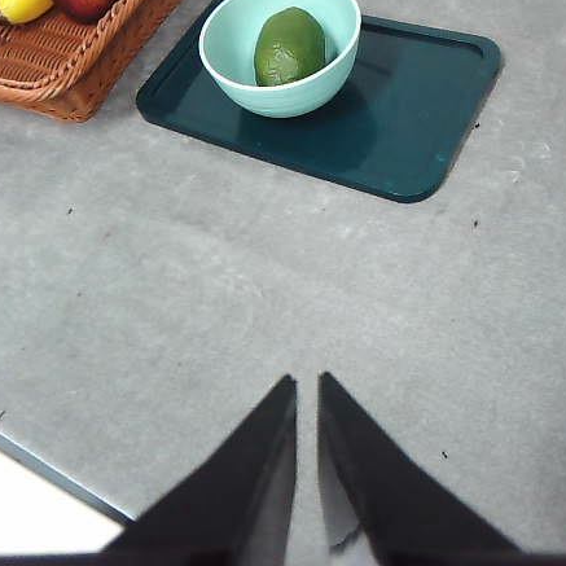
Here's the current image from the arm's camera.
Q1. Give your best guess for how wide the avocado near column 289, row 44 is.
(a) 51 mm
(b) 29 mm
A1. (a)

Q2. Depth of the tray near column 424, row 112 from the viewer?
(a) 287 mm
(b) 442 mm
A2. (b)

